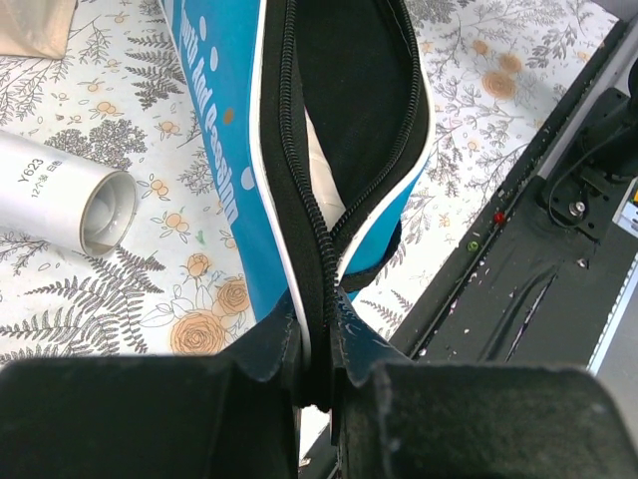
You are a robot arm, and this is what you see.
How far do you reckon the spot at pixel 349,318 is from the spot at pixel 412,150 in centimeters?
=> about 6.3 cm
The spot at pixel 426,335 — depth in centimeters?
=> about 31.6 cm
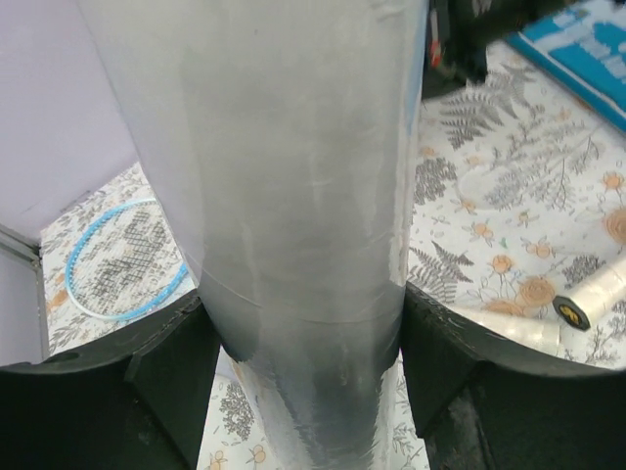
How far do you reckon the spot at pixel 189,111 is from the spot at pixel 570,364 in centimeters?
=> about 8.2 cm
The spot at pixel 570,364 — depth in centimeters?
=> about 7.0 cm
